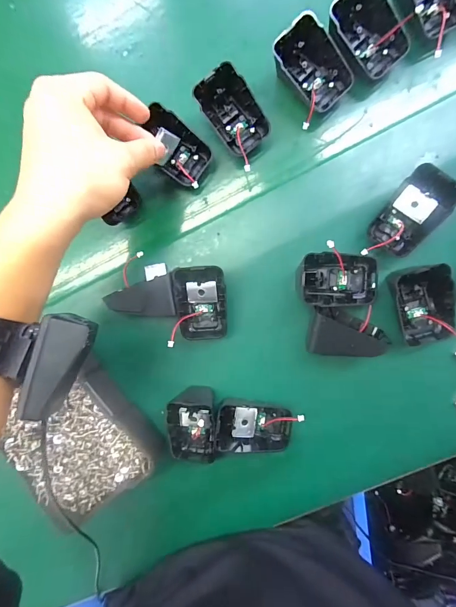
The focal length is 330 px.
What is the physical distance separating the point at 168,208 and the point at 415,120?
240 millimetres

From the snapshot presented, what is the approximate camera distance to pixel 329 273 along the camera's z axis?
0.997 feet

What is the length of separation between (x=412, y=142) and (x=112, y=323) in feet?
1.073

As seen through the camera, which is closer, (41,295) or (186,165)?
(41,295)

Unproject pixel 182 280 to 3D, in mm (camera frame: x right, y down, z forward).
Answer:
(-40, -21, 300)

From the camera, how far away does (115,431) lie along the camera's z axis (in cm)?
29.6

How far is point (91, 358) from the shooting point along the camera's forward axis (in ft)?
1.083

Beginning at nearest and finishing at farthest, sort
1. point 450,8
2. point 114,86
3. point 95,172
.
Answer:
point 95,172 → point 114,86 → point 450,8

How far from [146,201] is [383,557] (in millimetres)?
617

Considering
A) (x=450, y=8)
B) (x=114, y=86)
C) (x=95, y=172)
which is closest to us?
(x=95, y=172)

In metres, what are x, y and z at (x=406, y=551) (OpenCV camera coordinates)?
(0.273, 0.380, 0.511)

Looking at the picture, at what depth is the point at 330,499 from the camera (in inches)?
12.91

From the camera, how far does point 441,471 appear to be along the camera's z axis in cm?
53.4

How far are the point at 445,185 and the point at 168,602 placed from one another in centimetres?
42.1

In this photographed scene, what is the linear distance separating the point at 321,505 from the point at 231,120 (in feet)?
1.250

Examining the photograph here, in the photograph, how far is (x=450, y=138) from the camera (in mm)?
293

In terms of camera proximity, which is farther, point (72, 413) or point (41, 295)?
point (72, 413)

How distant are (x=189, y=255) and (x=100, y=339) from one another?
0.405ft

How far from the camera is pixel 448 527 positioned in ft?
1.701

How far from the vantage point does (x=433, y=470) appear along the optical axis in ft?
1.731

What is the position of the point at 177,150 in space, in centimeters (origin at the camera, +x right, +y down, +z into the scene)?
(-4.8, -14.6, 31.7)

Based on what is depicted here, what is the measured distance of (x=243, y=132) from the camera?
314mm

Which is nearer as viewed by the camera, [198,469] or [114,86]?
[114,86]
